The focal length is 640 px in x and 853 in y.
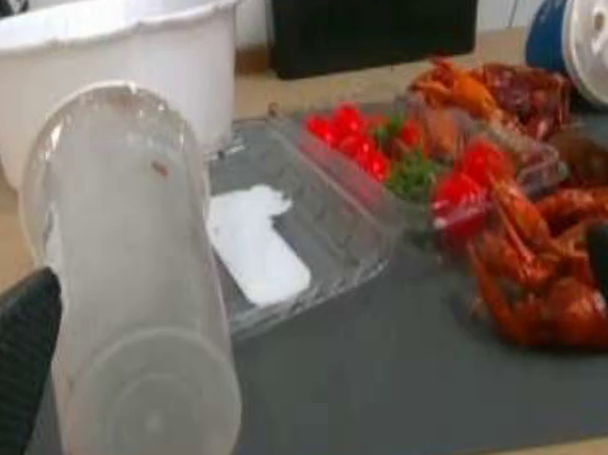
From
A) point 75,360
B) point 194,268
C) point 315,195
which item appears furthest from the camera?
point 315,195

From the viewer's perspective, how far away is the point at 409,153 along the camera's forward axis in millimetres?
397

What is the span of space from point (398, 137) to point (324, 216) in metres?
0.078

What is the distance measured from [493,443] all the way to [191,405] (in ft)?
0.348

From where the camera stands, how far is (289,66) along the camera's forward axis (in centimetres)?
70.5

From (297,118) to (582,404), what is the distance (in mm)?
377

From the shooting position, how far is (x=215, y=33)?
0.461 metres

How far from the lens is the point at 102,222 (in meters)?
0.224

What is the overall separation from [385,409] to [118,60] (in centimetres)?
26.6

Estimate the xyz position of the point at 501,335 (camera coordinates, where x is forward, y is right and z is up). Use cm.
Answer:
(27.7, 8.5, -3.5)

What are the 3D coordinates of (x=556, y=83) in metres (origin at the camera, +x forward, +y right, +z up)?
(0.489, 0.191, 0.081)

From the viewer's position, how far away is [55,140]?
0.890 ft

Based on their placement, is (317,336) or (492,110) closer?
(317,336)

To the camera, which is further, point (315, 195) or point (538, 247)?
point (315, 195)

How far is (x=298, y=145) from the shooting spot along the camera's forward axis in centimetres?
42.1

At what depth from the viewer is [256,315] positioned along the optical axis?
291mm

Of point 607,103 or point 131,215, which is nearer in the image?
point 131,215

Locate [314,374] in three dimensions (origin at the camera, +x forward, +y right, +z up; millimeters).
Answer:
(267, 5, -46)

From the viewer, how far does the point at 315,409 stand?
0.248m

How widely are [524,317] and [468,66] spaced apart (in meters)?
0.467

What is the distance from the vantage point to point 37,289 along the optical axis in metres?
0.107

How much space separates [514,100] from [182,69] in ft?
0.799

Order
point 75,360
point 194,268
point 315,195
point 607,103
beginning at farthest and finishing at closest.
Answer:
1. point 607,103
2. point 315,195
3. point 194,268
4. point 75,360
